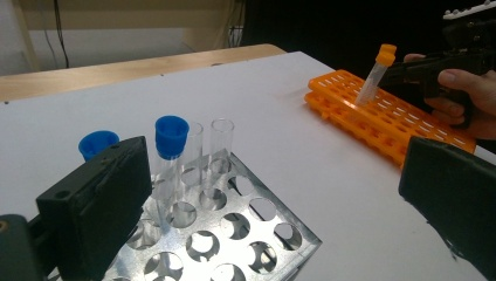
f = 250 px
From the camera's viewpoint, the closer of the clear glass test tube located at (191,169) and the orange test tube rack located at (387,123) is the clear glass test tube.
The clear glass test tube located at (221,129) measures 1.3cm across.
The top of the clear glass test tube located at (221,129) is 11.2cm above the tabletop.
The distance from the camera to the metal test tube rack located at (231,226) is 15.5cm.
